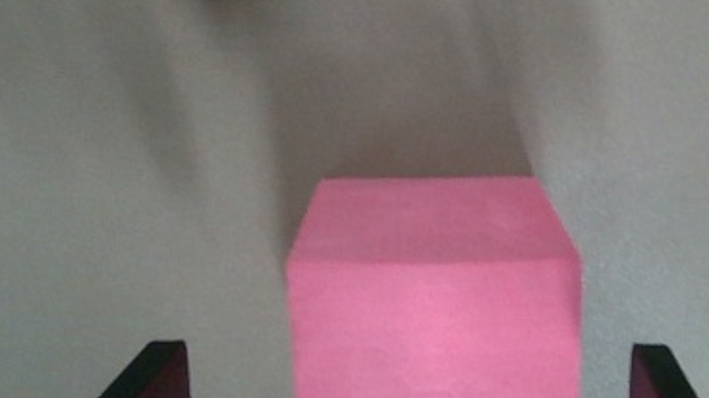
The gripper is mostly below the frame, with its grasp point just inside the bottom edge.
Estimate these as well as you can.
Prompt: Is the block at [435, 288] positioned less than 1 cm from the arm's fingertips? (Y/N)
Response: N.

